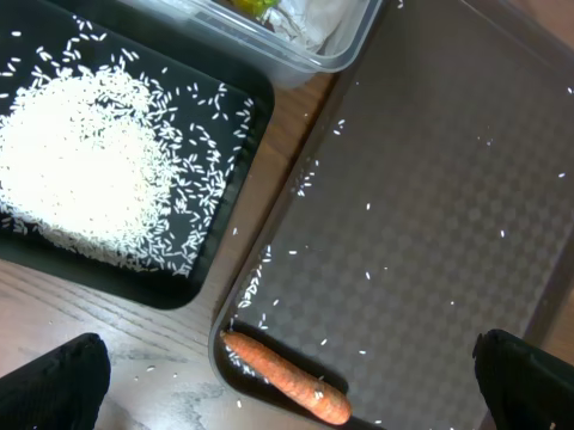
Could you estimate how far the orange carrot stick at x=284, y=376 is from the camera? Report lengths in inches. Its depth is about 12.6 inches.
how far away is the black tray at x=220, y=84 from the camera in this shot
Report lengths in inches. Estimated at 12.3 inches.
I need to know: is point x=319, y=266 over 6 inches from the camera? yep
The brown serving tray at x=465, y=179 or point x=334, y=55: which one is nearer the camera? Point x=334, y=55 is in front.
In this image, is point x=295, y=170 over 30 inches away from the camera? nope
